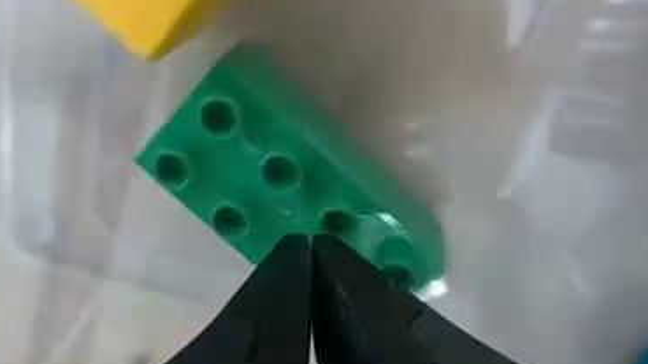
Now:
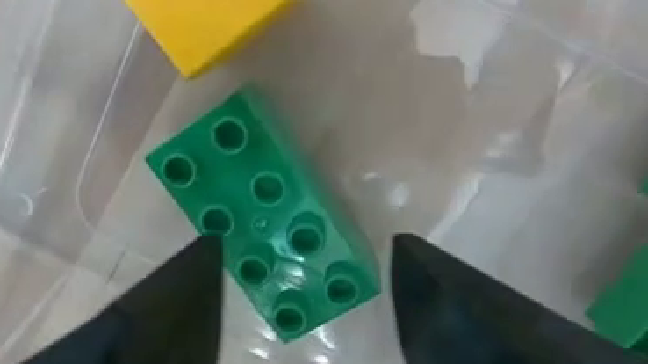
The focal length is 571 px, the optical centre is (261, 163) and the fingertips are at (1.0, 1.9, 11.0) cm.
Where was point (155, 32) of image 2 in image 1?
[95, 12]
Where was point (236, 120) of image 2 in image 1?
[223, 97]
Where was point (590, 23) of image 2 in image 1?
out of view
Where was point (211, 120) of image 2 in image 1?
[195, 103]
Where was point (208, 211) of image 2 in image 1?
[217, 210]
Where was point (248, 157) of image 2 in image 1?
[247, 138]
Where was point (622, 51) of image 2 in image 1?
out of view
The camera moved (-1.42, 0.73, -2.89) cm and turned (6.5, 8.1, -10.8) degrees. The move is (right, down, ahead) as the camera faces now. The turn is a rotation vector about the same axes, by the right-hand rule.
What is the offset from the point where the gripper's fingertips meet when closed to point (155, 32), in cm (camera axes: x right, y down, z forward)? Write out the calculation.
In image 1: (95, 12)
Lens distortion: small
Without the rotation = (95, 12) rotated by (-6.5, -8.1, 10.8) degrees = (36, 37)
Parallax in x = 36 − 155 = -119 px
Pixels from centre = 36 − 261 = -225 px
Depth = (focal length × move right − pixels from centre × move ahead) ÷ parallax = (571 × (-1.42) − (-225) × (-2.89)) ÷ (-119) = (-810.82 − 650.25) ÷ (-119) = -1461.07 ÷ (-119) = 12.3 cm
Right of the camera = (x − centre x) × depth ÷ focal length = (155 − 261) × 12.3 ÷ 571 = -2.3 cm
Down from the camera = (y − centre y) × depth ÷ focal length = (32 − 163) × 12.3 ÷ 571 = -2.8 cm
Offset = (right, down, depth) − fingertips = (-2.3, -2.8, 12.3) − (1.0, 1.9, 11.0) = (-3.3, -4.7, 1.3) cm
If I closed now, would that point be between the fingertips? no
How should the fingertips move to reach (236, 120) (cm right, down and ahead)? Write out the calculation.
In image 1: (223, 97)
Lens distortion: small
Without the rotation = (223, 97) rotated by (-6.5, -8.1, 10.8) degrees = (149, 148)
Parallax in x = 149 − 236 = -87 px
Pixels from centre = 149 − 261 = -112 px
Depth = (focal length × move right − pixels from centre × move ahead) ÷ parallax = (571 × (-1.42) − (-112) × (-2.89)) ÷ (-87) = (-810.82 − 323.68) ÷ (-87) = -1134.5 ÷ (-87) = 13.0 cm
Right of the camera = (x − centre x) × depth ÷ focal length = (236 − 261) × 13.0 ÷ 571 = -0.6 cm
Down from the camera = (y − centre y) × depth ÷ focal length = (120 − 163) × 13.0 ÷ 571 = -1.0 cm
Offset = (right, down, depth) − fingertips = (-0.6, -1.0, 13.0) − (1.0, 1.9, 11.0) = (-1.6, -2.9, 2.0) cm
If I closed now, would that point be between the fingertips? no
